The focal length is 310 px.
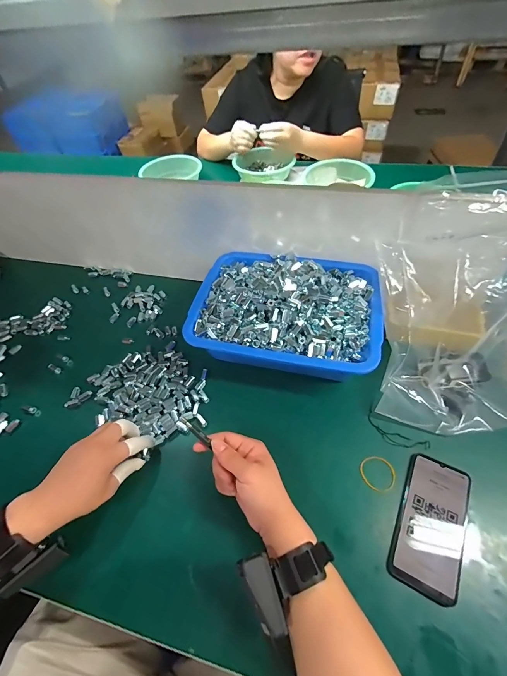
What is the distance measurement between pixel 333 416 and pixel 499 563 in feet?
0.830

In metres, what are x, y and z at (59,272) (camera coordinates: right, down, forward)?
(-0.482, -0.163, 0.758)

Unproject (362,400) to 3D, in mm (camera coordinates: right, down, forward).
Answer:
(176, 101, 492)

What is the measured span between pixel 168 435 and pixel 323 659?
12.34 inches

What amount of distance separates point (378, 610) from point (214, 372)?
380mm

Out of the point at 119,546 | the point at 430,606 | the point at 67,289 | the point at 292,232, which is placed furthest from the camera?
the point at 67,289

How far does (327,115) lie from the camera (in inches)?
40.22

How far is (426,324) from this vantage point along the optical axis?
490mm

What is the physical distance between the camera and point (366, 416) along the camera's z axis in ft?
1.572

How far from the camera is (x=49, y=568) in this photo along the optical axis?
36.5 centimetres

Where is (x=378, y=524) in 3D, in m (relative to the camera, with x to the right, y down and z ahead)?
(0.160, 0.238, 0.389)

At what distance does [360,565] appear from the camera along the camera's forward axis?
0.370 meters

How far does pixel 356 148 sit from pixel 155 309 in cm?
82.1

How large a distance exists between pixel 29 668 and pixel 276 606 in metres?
0.365

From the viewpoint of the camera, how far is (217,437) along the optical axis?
0.400 meters

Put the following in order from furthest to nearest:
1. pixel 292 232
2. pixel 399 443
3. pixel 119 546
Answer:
pixel 292 232 > pixel 399 443 > pixel 119 546

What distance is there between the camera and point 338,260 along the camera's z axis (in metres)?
0.569

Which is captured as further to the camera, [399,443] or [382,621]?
[399,443]

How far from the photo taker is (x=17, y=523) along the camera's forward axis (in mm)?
336

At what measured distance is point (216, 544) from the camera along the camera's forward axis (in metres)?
0.387

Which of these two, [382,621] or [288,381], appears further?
[288,381]

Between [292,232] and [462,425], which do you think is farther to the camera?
[292,232]

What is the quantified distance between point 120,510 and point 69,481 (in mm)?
86
